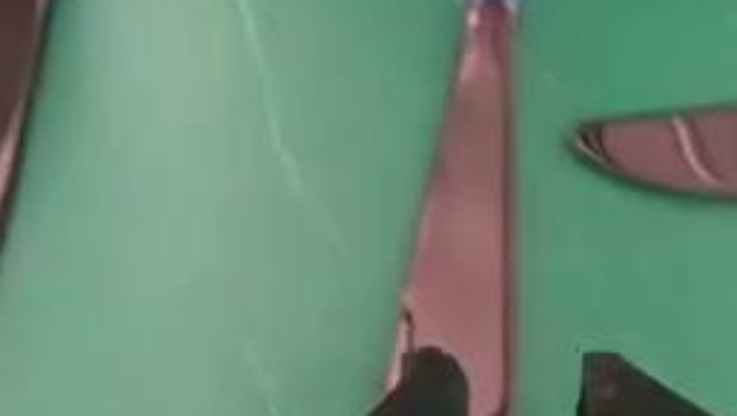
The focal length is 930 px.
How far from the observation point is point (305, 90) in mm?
159

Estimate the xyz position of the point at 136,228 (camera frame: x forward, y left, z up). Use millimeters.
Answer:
(152, 37, -3)

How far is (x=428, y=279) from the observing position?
0.15m

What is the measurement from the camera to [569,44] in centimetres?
16.3

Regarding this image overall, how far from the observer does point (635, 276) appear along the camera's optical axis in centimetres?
15.0

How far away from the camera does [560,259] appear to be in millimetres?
151

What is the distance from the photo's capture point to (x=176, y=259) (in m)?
0.15

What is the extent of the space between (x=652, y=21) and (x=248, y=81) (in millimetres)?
72

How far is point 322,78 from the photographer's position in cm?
16.0

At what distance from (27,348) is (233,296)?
0.105 ft

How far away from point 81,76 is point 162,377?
53 mm

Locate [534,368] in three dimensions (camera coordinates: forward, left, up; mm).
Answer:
(145, -27, -26)

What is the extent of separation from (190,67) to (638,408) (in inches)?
4.01

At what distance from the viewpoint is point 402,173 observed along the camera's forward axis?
15.5 cm

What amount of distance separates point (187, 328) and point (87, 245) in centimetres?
2.1

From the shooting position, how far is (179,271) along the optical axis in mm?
150

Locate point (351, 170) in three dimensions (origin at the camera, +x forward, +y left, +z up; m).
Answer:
(0.155, 0.003, 0.006)
